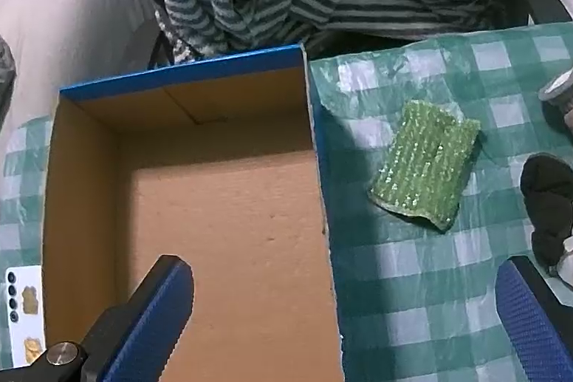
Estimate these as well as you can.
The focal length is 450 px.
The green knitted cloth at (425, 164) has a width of 8 centimeters.
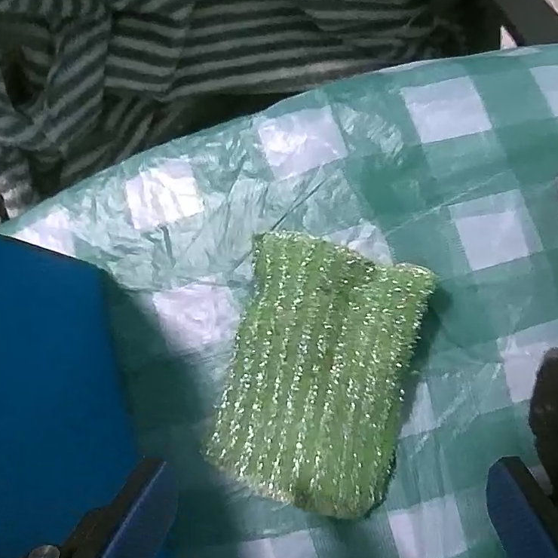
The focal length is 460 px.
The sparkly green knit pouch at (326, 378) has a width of 7 centimeters.
